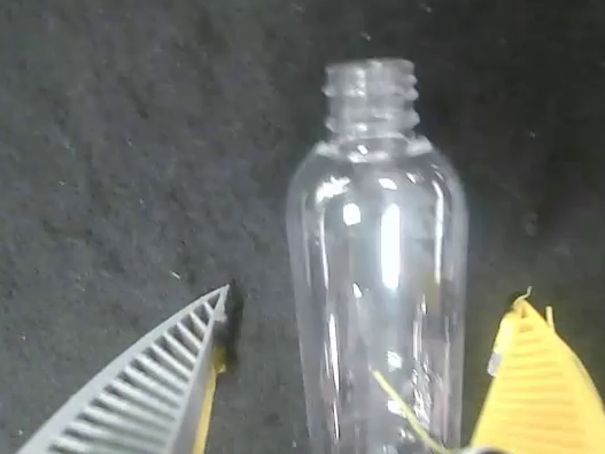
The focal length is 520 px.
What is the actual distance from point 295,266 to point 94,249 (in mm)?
63

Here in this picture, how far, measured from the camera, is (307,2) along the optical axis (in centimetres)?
12.5

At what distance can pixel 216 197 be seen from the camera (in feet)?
0.481

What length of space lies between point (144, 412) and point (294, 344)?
74 mm

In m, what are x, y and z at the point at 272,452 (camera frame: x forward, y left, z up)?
(0.178, 0.010, -0.077)

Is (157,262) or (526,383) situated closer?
(526,383)

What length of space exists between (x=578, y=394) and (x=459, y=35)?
8.1 cm

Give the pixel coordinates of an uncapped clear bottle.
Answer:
(380,260)

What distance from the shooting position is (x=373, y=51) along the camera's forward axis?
127 mm

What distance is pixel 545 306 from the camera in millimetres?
143

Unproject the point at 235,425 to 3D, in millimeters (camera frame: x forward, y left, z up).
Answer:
(177, 23, -67)

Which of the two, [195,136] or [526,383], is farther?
[195,136]

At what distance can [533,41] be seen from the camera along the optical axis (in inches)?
4.76

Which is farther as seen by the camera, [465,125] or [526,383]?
[465,125]

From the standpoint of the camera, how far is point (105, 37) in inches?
5.32

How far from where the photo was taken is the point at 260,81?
13.3cm

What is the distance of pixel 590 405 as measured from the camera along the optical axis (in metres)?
0.094
